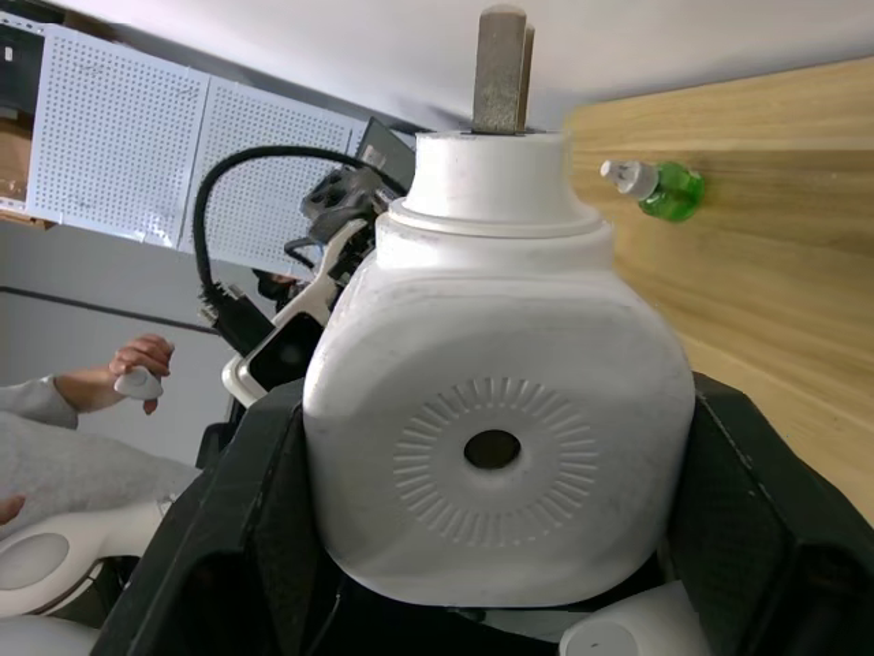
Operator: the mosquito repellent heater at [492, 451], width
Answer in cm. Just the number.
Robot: 5.3
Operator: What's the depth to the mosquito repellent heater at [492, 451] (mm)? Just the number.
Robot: 79
